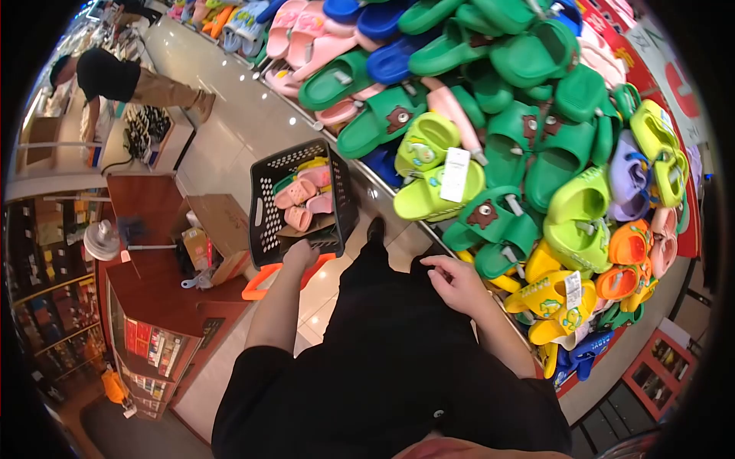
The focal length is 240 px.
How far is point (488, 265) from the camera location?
1.430ft

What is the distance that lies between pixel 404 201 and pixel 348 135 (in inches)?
7.40

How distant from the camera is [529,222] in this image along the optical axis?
1.222 ft

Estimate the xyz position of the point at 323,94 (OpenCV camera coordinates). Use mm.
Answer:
(-85, -290, 420)

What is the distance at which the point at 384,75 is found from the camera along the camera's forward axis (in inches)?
15.07

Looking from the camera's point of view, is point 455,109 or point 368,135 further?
point 368,135

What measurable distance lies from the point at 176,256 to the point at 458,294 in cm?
146.0

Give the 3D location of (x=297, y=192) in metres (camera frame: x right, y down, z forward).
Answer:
(-0.298, -0.186, 1.000)

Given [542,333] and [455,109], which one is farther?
[542,333]

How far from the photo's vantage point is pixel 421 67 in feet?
0.985

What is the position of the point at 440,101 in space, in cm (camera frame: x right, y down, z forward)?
(13.6, -23.9, 35.7)

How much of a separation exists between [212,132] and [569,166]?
7.551ft

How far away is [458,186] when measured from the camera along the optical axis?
390 mm

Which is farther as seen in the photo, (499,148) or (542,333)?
(542,333)

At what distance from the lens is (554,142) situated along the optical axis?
0.265 meters

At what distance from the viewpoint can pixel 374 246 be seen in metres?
1.234

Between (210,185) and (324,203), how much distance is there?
55.63 inches

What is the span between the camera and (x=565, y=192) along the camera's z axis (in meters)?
0.271

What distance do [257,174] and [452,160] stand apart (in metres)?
0.866

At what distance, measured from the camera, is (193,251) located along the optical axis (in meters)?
1.161

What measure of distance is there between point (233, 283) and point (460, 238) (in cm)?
171.5
